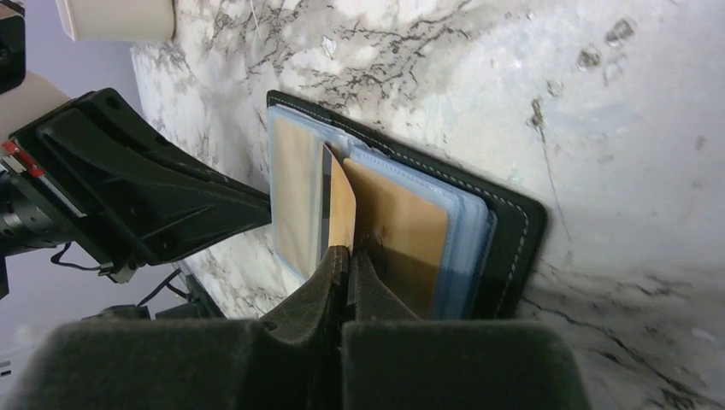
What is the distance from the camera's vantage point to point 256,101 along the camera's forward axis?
23.1cm

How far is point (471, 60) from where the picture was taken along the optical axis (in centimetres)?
10.4

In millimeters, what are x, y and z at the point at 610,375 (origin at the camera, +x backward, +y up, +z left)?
(-92, -42, -62)

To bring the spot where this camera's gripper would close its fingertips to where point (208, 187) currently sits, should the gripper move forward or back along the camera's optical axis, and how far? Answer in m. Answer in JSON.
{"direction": "forward", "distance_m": 0.068}

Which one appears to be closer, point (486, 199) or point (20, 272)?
point (486, 199)

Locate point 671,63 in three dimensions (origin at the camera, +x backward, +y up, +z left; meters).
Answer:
(-0.070, 0.027, -0.059)

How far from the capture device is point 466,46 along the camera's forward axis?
10.5 centimetres

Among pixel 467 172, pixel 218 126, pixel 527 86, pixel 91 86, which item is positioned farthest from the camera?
pixel 91 86

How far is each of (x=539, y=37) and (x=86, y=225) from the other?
0.782ft

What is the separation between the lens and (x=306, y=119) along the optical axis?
0.174 meters

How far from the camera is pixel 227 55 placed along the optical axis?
25.4 cm

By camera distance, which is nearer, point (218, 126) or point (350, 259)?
point (350, 259)

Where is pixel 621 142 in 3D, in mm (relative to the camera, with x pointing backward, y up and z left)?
(-80, 14, -56)

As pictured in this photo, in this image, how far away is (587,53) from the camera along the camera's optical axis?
81mm

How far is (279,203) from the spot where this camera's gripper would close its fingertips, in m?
0.080

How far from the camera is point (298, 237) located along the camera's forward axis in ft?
0.659

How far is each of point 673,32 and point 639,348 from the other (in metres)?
0.068

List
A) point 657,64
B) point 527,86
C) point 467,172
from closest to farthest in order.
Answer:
point 657,64 → point 527,86 → point 467,172

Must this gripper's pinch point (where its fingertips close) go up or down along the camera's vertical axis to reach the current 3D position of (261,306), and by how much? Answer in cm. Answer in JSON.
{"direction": "down", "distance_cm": 6.7}

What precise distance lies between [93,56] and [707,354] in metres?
0.799

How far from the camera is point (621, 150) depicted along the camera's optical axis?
80 millimetres

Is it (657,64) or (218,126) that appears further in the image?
(218,126)

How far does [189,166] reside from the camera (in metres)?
0.222

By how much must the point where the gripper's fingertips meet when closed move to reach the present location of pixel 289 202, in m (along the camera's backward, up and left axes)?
(-0.052, 0.022, 0.035)

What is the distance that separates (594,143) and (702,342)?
4.6cm

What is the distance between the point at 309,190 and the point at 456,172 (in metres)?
0.087

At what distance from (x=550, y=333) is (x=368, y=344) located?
0.055 feet
